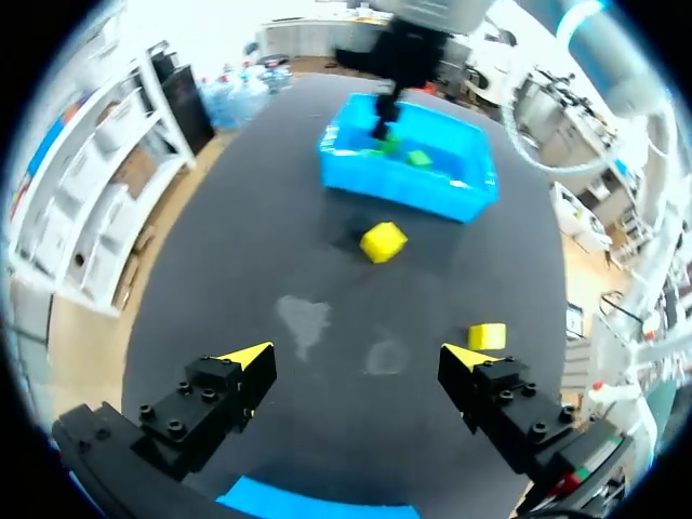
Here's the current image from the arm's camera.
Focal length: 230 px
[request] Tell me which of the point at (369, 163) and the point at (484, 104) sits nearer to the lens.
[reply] The point at (369, 163) is nearer the lens.
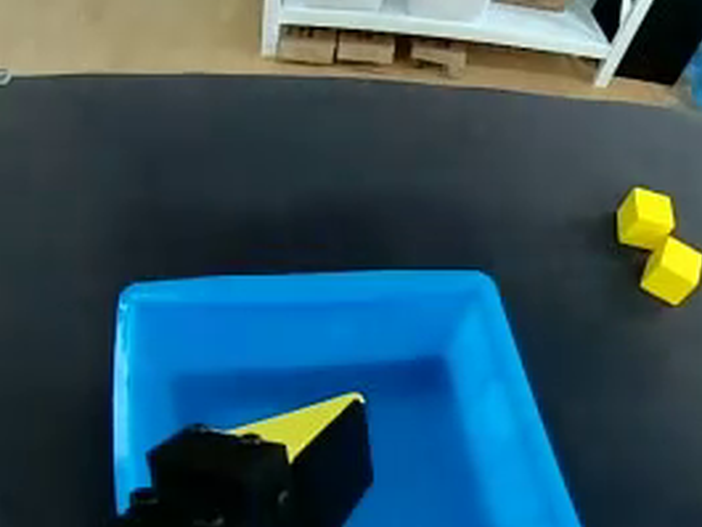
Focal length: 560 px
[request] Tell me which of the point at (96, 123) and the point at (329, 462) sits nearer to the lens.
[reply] The point at (329, 462) is nearer the lens.
